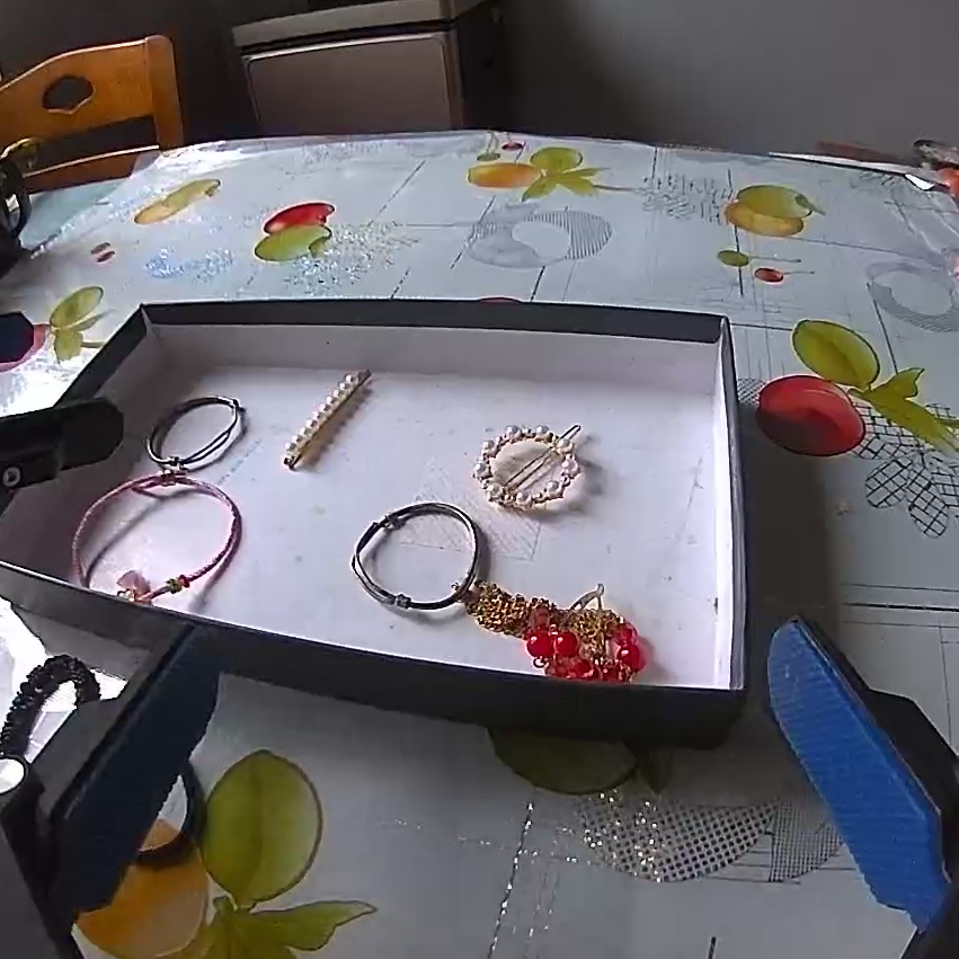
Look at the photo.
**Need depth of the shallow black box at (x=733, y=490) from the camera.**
21.6 centimetres.

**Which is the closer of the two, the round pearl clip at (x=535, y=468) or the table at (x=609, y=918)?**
The table.

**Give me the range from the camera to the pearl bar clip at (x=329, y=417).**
30.7 centimetres.

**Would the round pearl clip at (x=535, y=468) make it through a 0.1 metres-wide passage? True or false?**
True.

